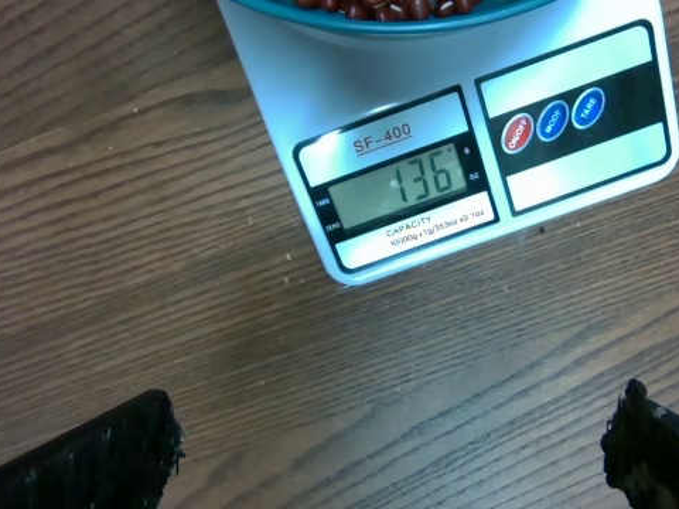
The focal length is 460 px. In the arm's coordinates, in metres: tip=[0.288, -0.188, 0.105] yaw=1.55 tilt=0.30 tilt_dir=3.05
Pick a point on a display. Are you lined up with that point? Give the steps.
Display: pixel (418, 181)
Where the gripper would land: (394, 290)
Gap right in the picture ≈ 0.009 m
Gap up in the picture ≈ 0.049 m
Picture right, in the arm's axes = (cos(yaw), sin(yaw)) = (cos(1.55), sin(1.55)) = (0.021, 1.000)
Picture up, in the arm's axes = (-sin(yaw), cos(yaw)) = (-1.000, 0.021)
Move = gap right · picture right + gap up · picture up = 0.009 · (0.021, 1.000) + 0.049 · (-1.000, 0.021) = (-0.049, 0.010) m
Target = tip + move = (0.288, -0.188) + (-0.049, 0.010) = (0.239, -0.178) m
Distance to move = √((-0.049)² + 0.010²) = 0.050 m
Lined up (within 0.02 m)? 0.050 ≥ 0.02, so no
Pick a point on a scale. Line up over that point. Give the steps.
Scale: pixel (454, 135)
Where the gripper would land: (394, 290)
Gap right in the picture ≈ 0.023 m
Gap up in the picture ≈ 0.066 m
Picture right, in the arm's axes = (cos(yaw), sin(yaw)) = (cos(1.55), sin(1.55)) = (0.021, 1.000)
Picture up, in the arm's axes = (-sin(yaw), cos(yaw)) = (-1.000, 0.021)
Move = gap right · picture right + gap up · picture up = 0.023 · (0.021, 1.000) + 0.066 · (-1.000, 0.021) = (-0.066, 0.024) m
Target = tip + move = (0.288, -0.188) + (-0.066, 0.024) = (0.222, -0.164) m
Distance to move = √((-0.066)² + 0.024²) = 0.070 m
Lined up already (within 0.02 m)? 0.070 ≥ 0.02, so no
